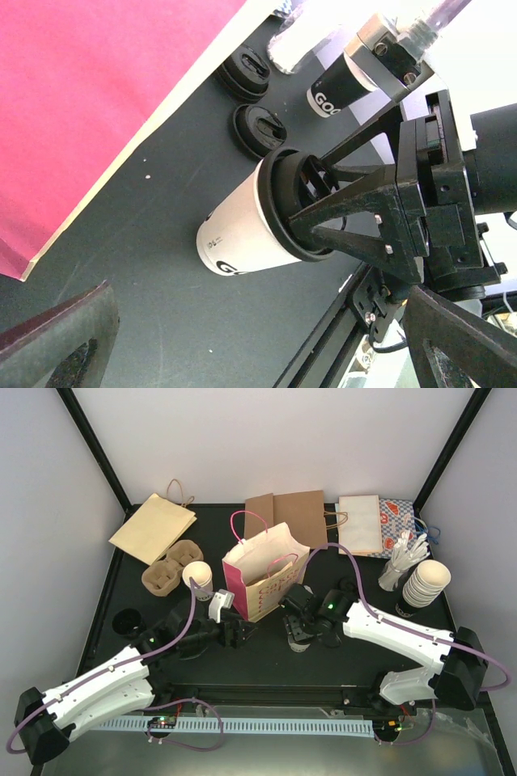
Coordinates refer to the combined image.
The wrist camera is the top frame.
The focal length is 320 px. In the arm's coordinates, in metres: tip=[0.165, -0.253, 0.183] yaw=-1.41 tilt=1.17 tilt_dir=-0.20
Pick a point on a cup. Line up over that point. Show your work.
Cup: at (243, 234)
Going straight down, the gripper lands at: (92, 358)
Error right in the image ≈ 0.063 m
Error up in the image ≈ 0.082 m
Image right, in the arm's axes = (cos(yaw), sin(yaw)) = (cos(-1.41), sin(-1.41)) = (0.160, -0.987)
Image up, in the arm's axes = (-sin(yaw), cos(yaw)) = (0.987, 0.160)
Move = error right · image right + error up · image up = 0.063 · (0.160, -0.987) + 0.082 · (0.987, 0.160) = (0.091, -0.049) m
New position = tip + move = (0.165, -0.253) + (0.091, -0.049) = (0.256, -0.302) m
Length of the move = √(0.091² + (-0.049)²) = 0.103 m
Lined up to begin with (within 0.02 m)? 0.103 ≥ 0.02, so no
